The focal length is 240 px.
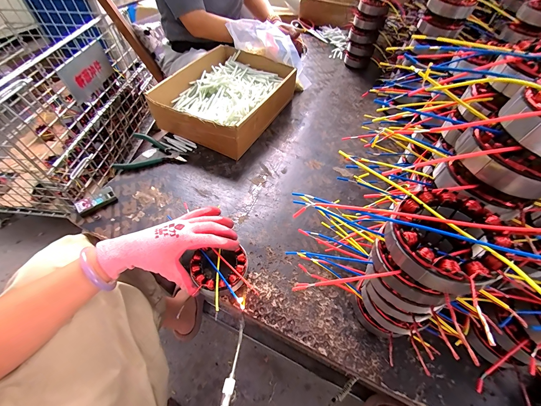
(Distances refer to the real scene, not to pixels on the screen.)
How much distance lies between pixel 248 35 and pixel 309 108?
10.34 inches

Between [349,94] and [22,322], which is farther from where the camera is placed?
[349,94]

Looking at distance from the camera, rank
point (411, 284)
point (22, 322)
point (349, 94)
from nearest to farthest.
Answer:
point (411, 284)
point (22, 322)
point (349, 94)

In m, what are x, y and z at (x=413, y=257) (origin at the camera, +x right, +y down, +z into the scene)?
(0.114, 0.043, 0.194)

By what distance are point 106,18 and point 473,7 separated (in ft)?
3.922

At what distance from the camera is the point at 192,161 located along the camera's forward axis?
541 millimetres

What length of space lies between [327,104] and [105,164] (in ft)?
3.087

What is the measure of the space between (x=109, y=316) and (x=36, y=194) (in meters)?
0.878

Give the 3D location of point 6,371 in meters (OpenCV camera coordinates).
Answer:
(-0.318, 0.202, 0.293)

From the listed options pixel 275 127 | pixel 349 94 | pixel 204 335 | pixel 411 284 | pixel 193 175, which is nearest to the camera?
pixel 411 284

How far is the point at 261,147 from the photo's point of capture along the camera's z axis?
0.585 m

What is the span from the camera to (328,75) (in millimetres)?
807

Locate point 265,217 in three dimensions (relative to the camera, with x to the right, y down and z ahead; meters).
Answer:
(-0.009, 0.027, 0.471)

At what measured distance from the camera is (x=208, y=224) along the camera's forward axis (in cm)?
37.8

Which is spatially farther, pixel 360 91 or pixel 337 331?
pixel 360 91

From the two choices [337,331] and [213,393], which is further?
[213,393]

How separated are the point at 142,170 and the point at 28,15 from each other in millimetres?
1298

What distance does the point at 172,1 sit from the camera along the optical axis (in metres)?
0.784

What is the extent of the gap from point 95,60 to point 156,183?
0.750 meters

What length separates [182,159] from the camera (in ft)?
1.765

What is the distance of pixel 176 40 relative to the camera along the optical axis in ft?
2.857

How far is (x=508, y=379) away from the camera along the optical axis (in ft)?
1.085

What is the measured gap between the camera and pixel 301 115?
673 millimetres
